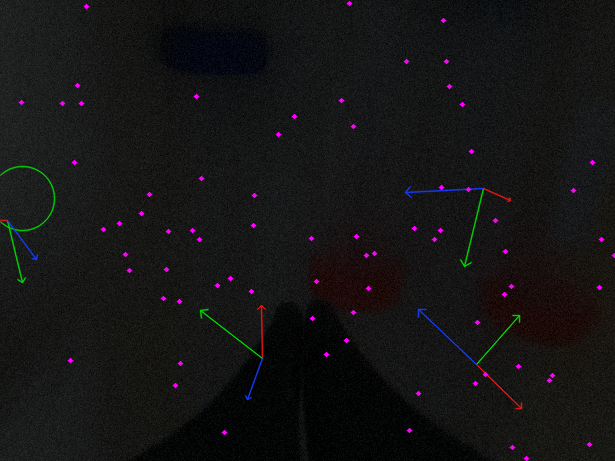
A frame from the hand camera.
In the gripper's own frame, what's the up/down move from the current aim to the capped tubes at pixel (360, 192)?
up by 1.3 cm
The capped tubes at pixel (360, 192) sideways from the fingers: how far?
right by 2.3 cm
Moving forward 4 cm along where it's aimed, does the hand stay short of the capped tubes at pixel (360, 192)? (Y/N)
Y
